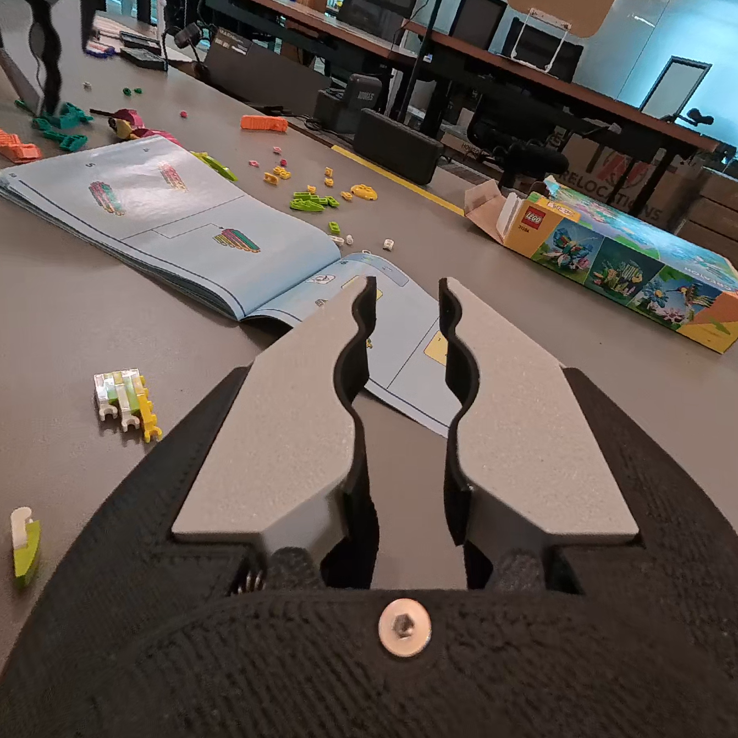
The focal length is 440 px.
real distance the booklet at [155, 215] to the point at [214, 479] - 29.5 centimeters.
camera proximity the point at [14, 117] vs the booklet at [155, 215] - The booklet at [155, 215].
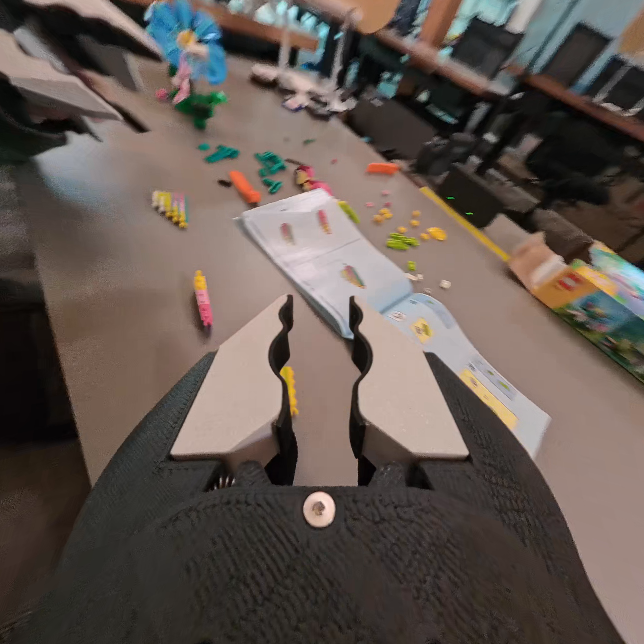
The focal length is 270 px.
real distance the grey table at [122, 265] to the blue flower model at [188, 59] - 32.9 centimeters.
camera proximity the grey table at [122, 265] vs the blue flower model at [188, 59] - The grey table.
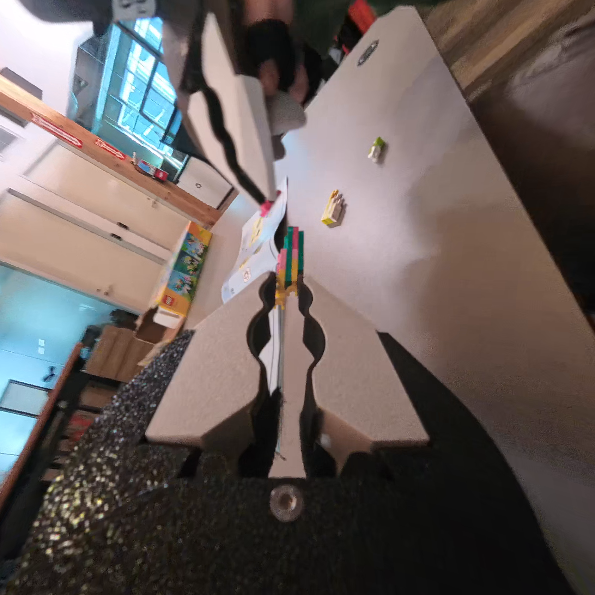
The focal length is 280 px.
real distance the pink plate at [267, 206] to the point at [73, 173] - 542.3 centimeters.
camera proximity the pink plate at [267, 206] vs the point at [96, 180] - The pink plate at [267, 206].
